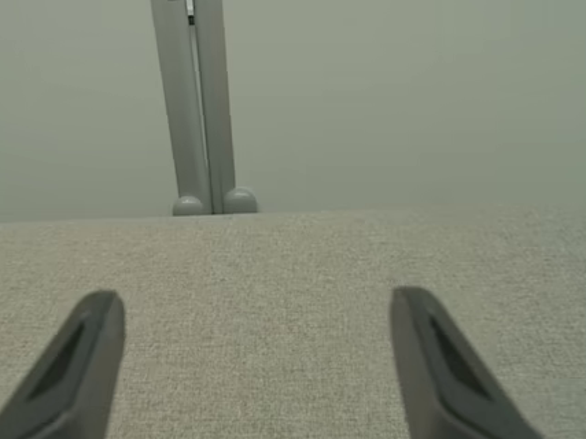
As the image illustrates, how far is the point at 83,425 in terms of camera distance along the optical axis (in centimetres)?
7.9

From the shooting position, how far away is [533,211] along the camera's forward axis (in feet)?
1.499

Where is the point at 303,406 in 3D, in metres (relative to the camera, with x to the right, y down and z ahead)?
(0.005, 0.079, 0.285)

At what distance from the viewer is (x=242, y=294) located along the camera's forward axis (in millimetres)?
364

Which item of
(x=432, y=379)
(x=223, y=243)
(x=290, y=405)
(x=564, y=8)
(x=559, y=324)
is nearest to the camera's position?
(x=432, y=379)

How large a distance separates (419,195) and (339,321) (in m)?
0.473

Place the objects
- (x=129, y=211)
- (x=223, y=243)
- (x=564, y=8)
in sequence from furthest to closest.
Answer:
(x=129, y=211), (x=564, y=8), (x=223, y=243)

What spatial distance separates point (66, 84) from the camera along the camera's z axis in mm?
724

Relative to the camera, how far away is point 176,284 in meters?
0.376

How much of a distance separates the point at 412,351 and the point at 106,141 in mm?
704

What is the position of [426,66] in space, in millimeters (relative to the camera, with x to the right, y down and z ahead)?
(138, -158, 727)

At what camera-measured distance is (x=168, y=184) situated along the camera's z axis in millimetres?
778

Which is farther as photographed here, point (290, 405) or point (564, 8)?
point (564, 8)

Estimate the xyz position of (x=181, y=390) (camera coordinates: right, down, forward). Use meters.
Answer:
(-0.049, 0.076, 0.293)

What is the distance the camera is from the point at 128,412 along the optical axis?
0.918ft

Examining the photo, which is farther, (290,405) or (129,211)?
(129,211)

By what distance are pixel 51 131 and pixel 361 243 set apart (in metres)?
0.467

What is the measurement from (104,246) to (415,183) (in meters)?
0.448

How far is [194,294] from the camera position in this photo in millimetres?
364

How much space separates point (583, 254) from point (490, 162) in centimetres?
38.1

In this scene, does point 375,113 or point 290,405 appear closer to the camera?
point 290,405

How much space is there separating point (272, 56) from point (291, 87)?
1.51 inches

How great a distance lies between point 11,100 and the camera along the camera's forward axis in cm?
73.0
